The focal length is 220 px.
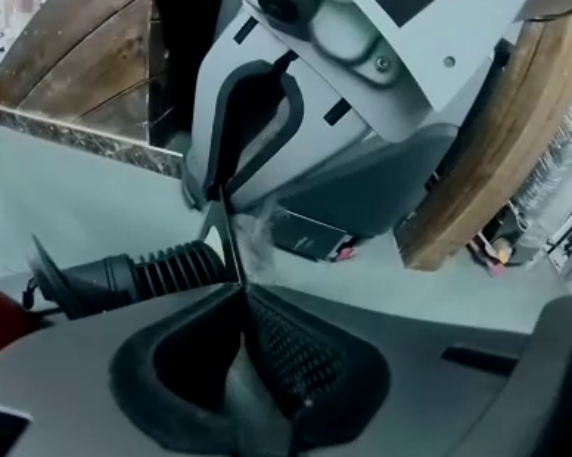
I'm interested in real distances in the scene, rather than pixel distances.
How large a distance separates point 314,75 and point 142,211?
0.576 m

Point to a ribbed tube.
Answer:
[142, 279]

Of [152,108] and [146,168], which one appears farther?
[146,168]

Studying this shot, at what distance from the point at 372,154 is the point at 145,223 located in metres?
0.539

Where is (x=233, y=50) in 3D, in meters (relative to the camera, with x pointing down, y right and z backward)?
(-0.092, -0.024, -0.090)

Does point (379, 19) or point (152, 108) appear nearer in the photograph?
point (379, 19)

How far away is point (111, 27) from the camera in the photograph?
11.03 inches

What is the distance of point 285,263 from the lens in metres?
0.605

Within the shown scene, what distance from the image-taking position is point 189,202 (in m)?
0.582

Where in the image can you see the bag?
[255,226]

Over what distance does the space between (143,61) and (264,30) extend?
1.678ft

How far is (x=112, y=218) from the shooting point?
0.464m

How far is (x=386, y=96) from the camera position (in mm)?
88

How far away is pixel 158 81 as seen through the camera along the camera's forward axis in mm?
440

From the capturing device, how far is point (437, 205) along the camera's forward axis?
2.099ft

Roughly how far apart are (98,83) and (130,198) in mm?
345

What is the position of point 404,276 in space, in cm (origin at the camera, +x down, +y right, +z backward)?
(16.4, 38.6, -71.9)

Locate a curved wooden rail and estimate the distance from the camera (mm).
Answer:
(68, 22), 237 mm

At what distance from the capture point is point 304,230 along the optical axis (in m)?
0.524

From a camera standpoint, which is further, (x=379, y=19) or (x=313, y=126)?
(x=313, y=126)
